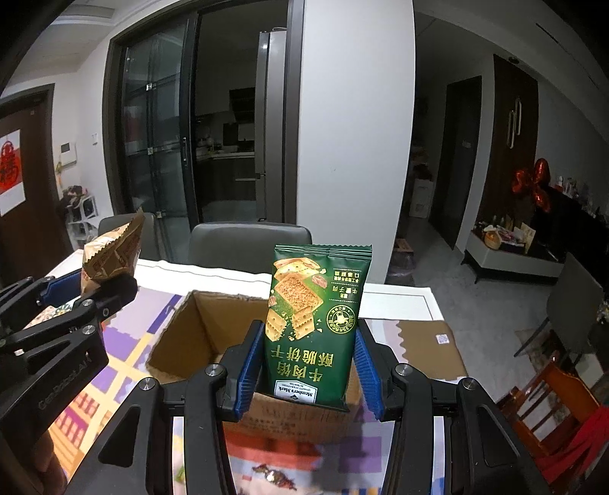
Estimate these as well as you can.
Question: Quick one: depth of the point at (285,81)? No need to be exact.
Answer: 99 cm

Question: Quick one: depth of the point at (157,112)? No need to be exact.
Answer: 114 cm

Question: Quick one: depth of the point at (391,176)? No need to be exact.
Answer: 116 cm

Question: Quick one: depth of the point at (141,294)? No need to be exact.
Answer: 51 cm

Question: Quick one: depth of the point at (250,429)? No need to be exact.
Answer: 24 cm

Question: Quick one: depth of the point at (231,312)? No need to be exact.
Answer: 33 cm

